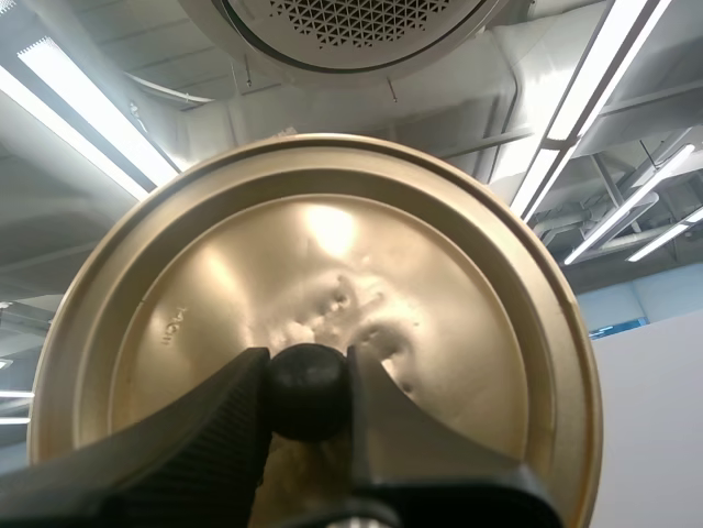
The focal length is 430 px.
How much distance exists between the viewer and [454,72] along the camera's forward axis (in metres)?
2.052

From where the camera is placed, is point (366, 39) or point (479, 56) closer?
point (366, 39)

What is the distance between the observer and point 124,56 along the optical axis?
258.9cm

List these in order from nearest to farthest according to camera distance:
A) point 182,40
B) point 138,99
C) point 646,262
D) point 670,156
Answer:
point 138,99
point 182,40
point 670,156
point 646,262

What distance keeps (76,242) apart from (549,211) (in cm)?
468.2

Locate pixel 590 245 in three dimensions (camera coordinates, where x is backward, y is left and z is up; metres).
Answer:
(-5.092, -2.773, 0.203)

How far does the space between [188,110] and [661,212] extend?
5408 millimetres

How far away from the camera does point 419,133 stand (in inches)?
86.35

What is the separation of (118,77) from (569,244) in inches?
205.42

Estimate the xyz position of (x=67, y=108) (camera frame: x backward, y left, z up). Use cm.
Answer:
(-134.6, 92.9, 49.2)

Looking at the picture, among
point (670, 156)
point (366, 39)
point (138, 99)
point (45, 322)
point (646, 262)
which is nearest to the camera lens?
point (366, 39)

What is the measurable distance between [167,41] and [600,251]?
5507 millimetres

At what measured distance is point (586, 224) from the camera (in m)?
5.078

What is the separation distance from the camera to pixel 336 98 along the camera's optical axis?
6.841 feet

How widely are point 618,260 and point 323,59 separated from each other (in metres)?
5.894

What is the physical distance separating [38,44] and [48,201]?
1.215m

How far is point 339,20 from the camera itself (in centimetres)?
123.7

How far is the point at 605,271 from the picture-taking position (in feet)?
19.302

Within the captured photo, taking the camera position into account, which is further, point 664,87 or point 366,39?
point 664,87

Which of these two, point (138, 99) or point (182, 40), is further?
point (182, 40)

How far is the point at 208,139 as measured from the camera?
2.158 metres

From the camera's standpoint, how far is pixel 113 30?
242.7 cm

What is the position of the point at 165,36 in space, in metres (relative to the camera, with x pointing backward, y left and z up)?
(-2.546, 1.168, 1.360)
